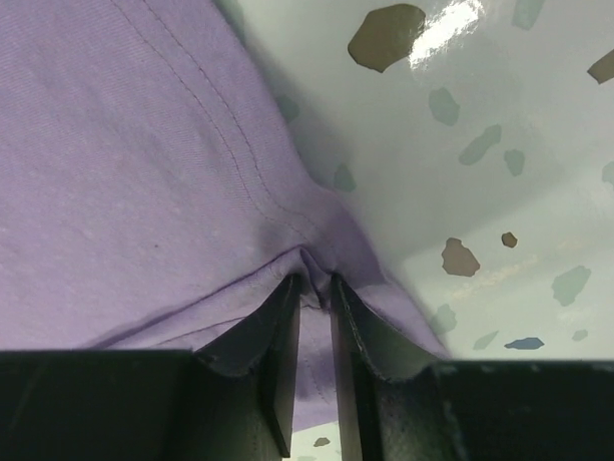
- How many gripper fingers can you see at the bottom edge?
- There are two gripper fingers in view.
- How far from the camera would you say the spot at pixel x=580, y=159 is? Roughly is fine.
- Looks like 4 inches.
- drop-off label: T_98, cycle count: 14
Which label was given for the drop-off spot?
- The drop-off label is T_98.
- What's the distance from my viewpoint to the spot at x=221, y=119? Roughly is fine.
- Roughly 4 inches.
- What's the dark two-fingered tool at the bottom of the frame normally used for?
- Grasping and holding objects.
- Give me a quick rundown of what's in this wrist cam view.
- A piece of light purple fabric with a stitched edge lies on a shiny pale surface with brown and grey-green speckles. Two dark gripper fingers come in from the bottom, with their tips at a fold in the cloth. There's a bright glare spot on the surface near the top right.
